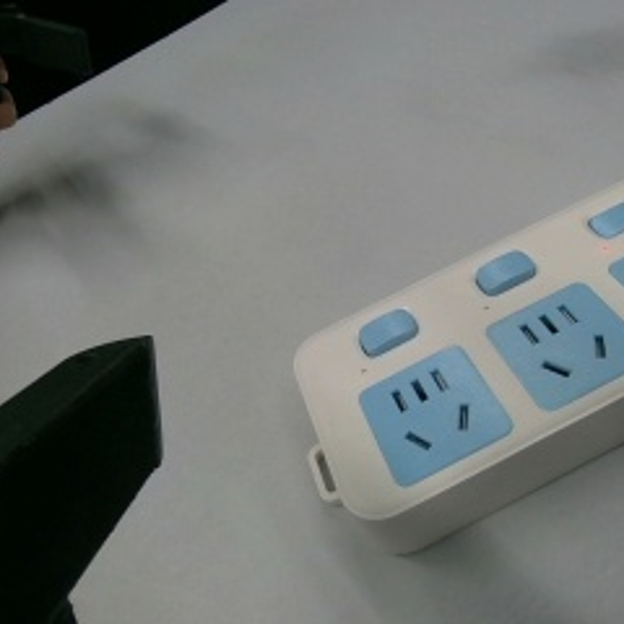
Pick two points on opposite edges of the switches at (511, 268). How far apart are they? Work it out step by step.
Actual size ≈ 1.7 cm
Endpoints: (480, 285), (529, 260)
Size in the image = √((529 - 480)² + (285 - 260)²) = 55 px
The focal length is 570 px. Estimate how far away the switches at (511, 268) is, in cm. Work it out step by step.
Depth = focal length × actual size / size in the image = 570 × 1.7 / 55 = 17.6 cm
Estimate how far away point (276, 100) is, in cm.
38.2
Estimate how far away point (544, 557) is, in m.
0.151
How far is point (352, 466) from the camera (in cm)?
15.3
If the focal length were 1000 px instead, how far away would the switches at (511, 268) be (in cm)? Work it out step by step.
Depth = focal length × actual size / size in the image = 1000 × 1.7 / 55 = 30.9 cm
